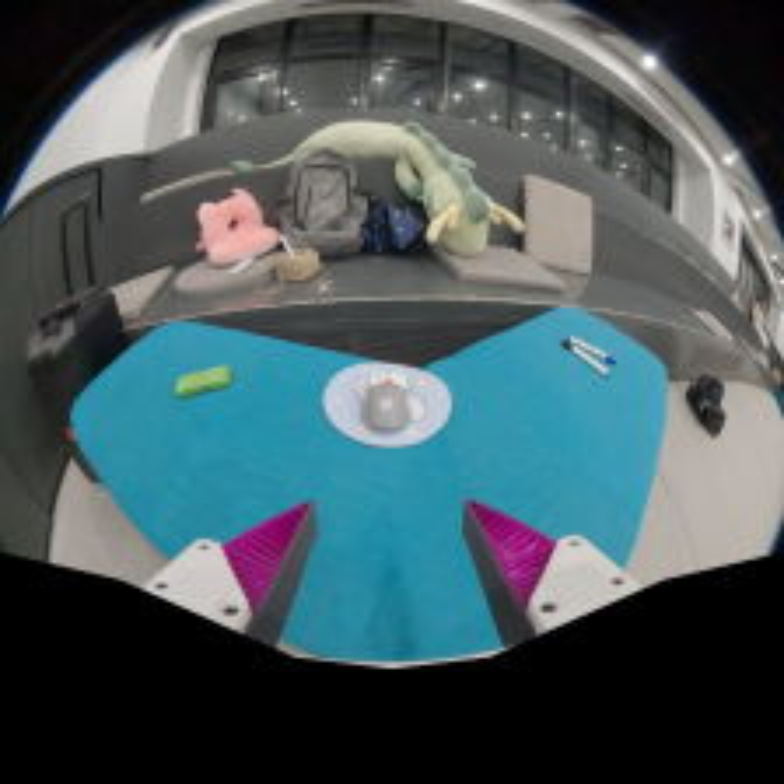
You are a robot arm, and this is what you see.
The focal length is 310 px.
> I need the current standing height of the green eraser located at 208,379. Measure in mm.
About 22 mm.
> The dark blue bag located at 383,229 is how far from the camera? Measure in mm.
About 1062 mm.
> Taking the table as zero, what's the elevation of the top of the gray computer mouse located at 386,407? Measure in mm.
About 46 mm.
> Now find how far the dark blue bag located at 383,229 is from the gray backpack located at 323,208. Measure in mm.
About 245 mm.
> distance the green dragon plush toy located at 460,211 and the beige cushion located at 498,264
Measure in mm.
About 262 mm.
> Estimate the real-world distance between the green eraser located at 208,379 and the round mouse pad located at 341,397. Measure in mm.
About 245 mm.
